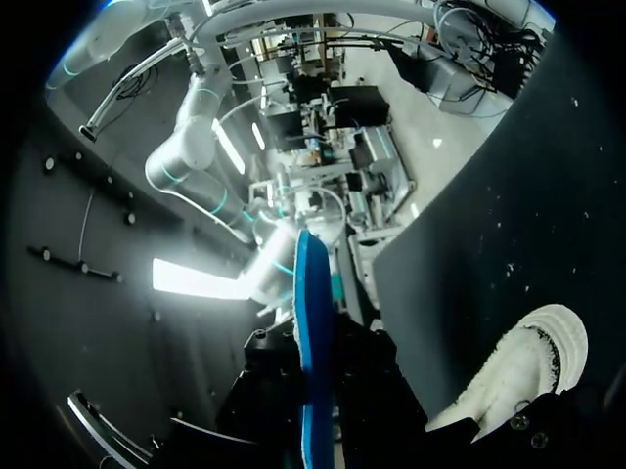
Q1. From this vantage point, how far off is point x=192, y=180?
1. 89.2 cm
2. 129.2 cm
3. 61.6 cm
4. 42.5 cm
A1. 4

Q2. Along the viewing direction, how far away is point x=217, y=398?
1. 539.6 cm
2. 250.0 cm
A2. 2

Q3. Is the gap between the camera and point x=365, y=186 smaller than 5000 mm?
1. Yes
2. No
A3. 1

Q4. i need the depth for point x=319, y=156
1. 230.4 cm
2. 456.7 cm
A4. 1

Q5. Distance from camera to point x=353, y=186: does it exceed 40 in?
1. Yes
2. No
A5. 1

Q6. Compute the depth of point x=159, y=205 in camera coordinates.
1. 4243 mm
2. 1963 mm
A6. 2

